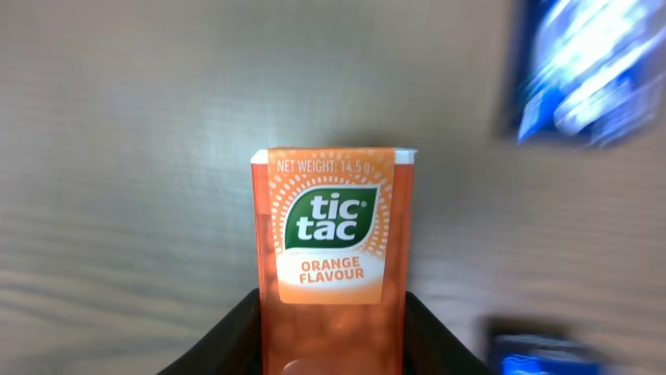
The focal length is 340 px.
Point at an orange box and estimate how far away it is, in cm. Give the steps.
Location: (331, 192)
Endpoints: (258, 261), (407, 261)
Span in the image = 407 - 258 = 149 px
Actual span ≈ 3.4 cm
Depth = focal length × actual span / span in the image = 340 × 3.4 / 149 = 7.8 cm
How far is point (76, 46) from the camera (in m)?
0.133
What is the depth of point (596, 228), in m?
0.134
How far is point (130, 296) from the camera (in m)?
0.137
